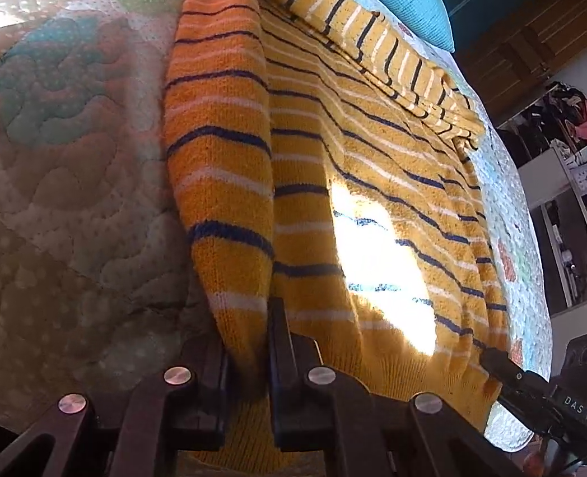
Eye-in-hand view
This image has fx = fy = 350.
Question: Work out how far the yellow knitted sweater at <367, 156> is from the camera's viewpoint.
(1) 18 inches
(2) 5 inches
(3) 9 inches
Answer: 3

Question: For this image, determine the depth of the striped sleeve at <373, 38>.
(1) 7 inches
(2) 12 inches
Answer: 2

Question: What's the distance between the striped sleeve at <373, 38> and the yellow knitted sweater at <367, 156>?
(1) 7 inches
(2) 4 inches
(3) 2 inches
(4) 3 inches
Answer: 1

